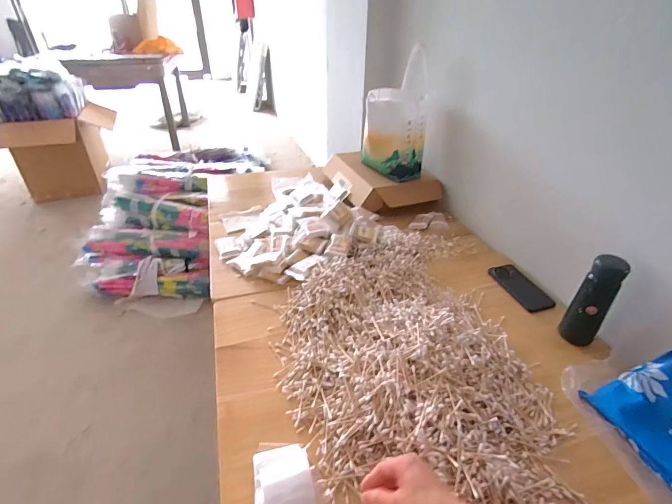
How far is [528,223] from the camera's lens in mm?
803

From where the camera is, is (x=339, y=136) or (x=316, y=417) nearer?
(x=316, y=417)

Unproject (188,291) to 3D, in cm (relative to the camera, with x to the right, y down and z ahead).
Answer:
(-58.9, 15.9, 145.3)

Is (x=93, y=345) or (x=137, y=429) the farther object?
(x=93, y=345)

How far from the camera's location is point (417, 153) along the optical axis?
1.040 metres

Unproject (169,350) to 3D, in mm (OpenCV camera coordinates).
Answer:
(-590, 349, 1284)

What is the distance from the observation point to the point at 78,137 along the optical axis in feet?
6.940

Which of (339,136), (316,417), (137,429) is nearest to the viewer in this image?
(316,417)

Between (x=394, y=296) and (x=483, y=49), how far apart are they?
62.0cm

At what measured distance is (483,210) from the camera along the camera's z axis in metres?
0.936

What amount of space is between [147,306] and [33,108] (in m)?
1.568

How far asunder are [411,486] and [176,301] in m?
1.281

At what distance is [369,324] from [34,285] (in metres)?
1.588

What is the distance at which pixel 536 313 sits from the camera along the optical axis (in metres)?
0.717

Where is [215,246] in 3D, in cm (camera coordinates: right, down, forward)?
(-31.1, -1.4, 93.7)

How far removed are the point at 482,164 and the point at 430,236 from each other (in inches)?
8.68

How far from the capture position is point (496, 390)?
1.885 ft

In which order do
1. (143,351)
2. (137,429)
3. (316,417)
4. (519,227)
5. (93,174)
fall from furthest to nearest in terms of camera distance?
1. (93,174)
2. (143,351)
3. (137,429)
4. (519,227)
5. (316,417)

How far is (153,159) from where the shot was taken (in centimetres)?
172.4

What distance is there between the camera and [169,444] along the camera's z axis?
39.73 inches

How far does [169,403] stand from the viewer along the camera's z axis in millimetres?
1111

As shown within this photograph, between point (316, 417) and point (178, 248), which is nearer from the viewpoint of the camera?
point (316, 417)

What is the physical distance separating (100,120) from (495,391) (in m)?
2.615
